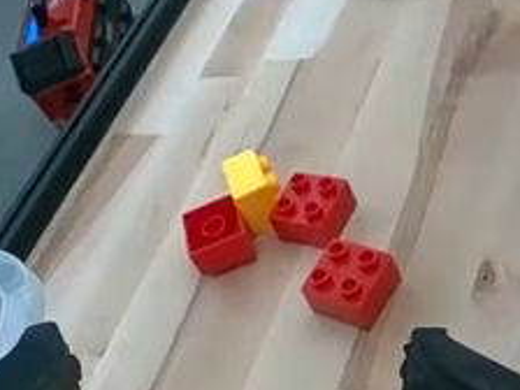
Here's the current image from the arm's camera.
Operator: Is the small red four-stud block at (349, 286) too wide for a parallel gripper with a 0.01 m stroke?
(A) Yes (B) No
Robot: (A)
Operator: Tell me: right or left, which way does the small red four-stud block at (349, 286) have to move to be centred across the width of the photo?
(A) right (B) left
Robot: (B)
